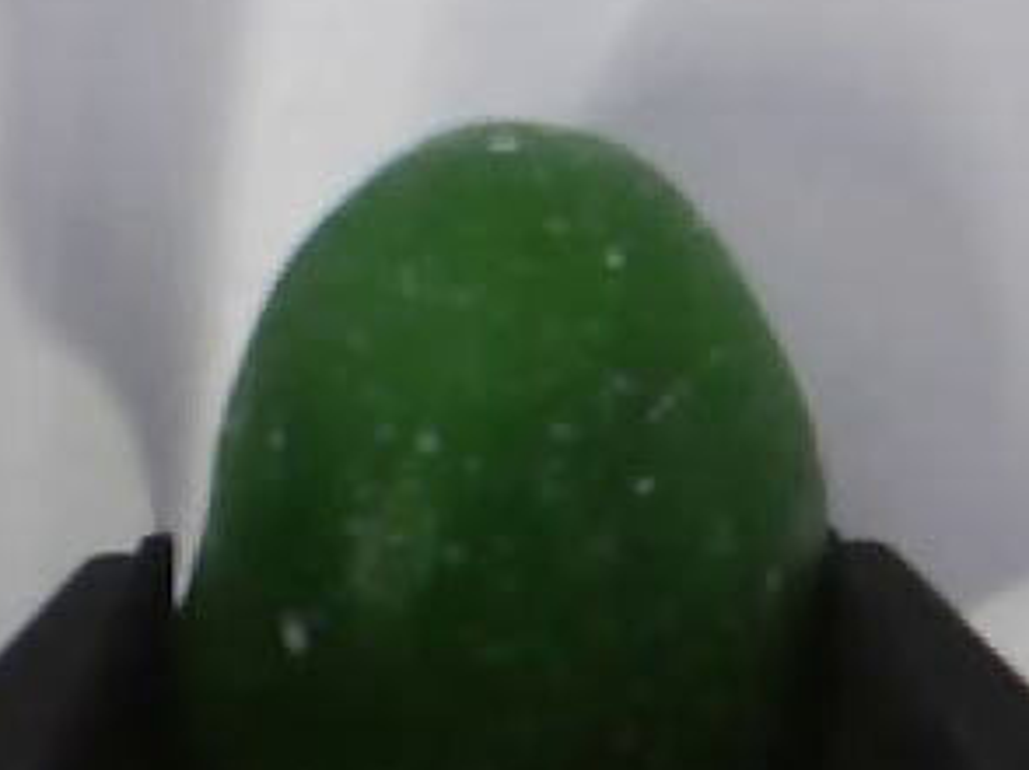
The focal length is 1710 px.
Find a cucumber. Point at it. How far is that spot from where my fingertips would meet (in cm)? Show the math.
Where the fingertips would meet: pixel (478, 664), depth ≈ 12.1 cm
Cucumber: pixel (498, 628), depth ≈ 9.4 cm
Ahead = object depth − fingertip depth = 9.4 − 12.1 = -2.7 cm
Right of the fingertips ≈ 0.1 cm
Down from the fingertips ≈ -0.8 cm
Total distance = √(ahead² + right² + down²) = √((-2.7)² + 0.1² + (-0.8)²) = 2.8 cm
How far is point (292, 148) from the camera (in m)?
0.14
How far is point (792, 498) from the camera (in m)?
0.10
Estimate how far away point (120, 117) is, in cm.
14.0
